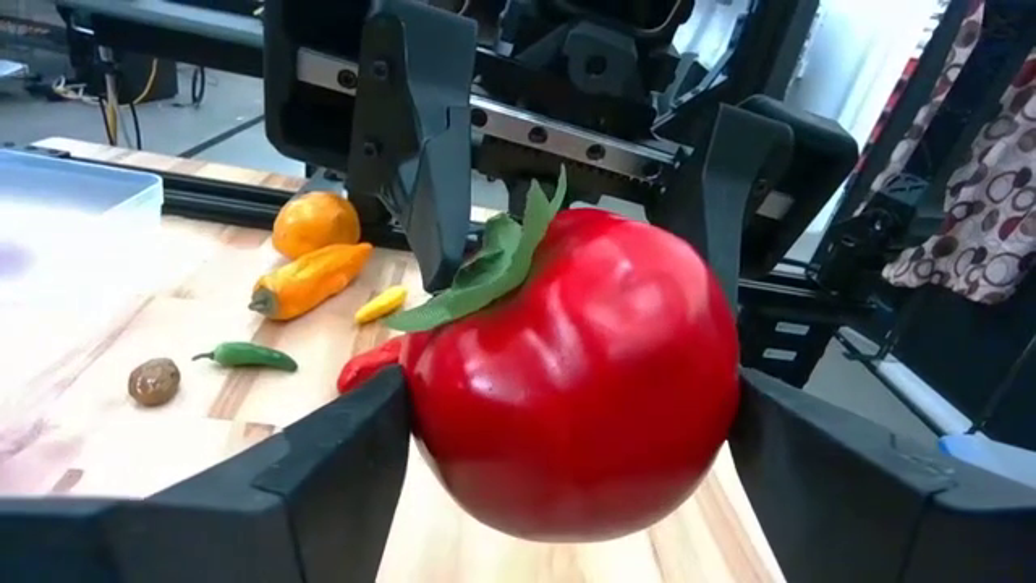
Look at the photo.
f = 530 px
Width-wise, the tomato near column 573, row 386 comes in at 6.1 cm.
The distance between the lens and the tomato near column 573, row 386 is 8.2 cm.
